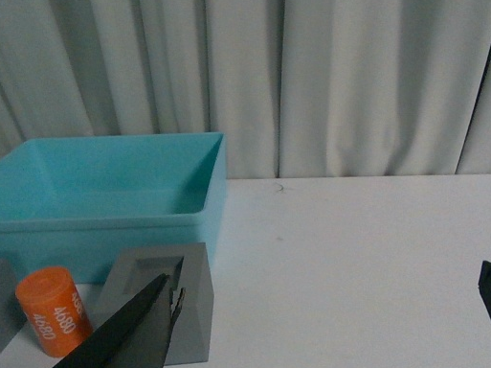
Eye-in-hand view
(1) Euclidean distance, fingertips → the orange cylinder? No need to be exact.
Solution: 338mm
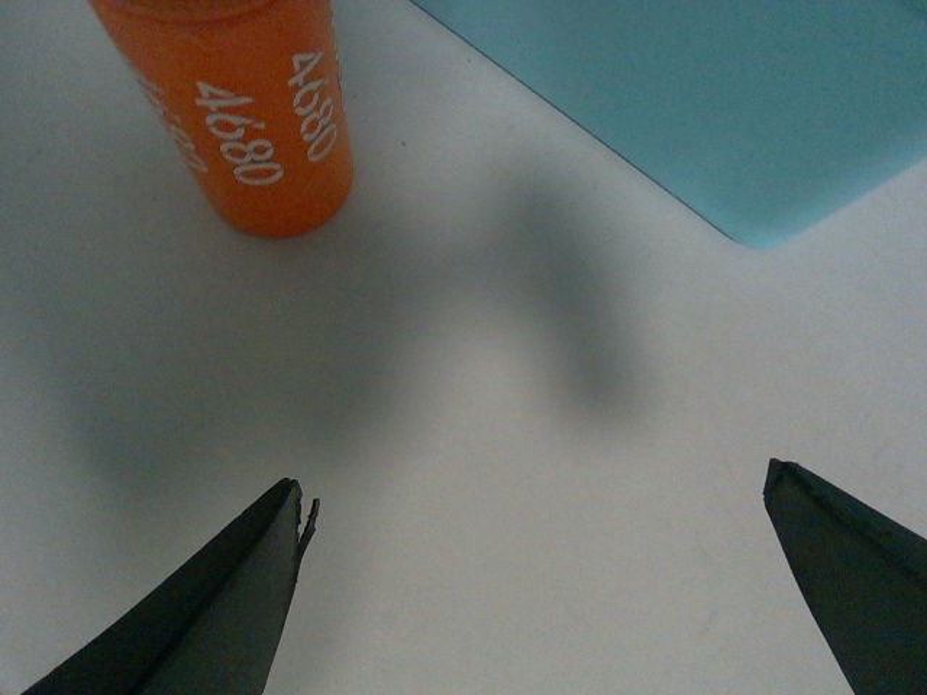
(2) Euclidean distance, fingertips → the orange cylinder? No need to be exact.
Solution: 95mm
